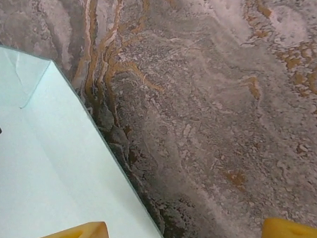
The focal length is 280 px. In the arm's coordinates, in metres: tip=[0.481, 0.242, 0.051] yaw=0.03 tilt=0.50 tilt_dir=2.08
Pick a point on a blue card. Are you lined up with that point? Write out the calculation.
Blue card: pixel (18, 163)
Going straight down, the gripper lands at: (201, 207)
Gap right in the image: about -0.097 m
Gap up in the image: about 0.019 m
Image right, in the arm's axes = (cos(yaw), sin(yaw)) = (cos(0.03), sin(0.03)) = (1.000, 0.030)
Image up, in the arm's axes = (-sin(yaw), cos(yaw)) = (-0.030, 1.000)
Move = gap right * image right + gap up * image up = -0.097 * (1.000, 0.030) + 0.019 * (-0.030, 1.000) = (-0.098, 0.016) m
Target = tip + move = (0.481, 0.242) + (-0.098, 0.016) = (0.383, 0.258) m
Distance to move = sqrt((-0.098)^2 + 0.016^2) = 0.099 m
Lined up (within 0.02 m)? 0.099 >= 0.02, so no
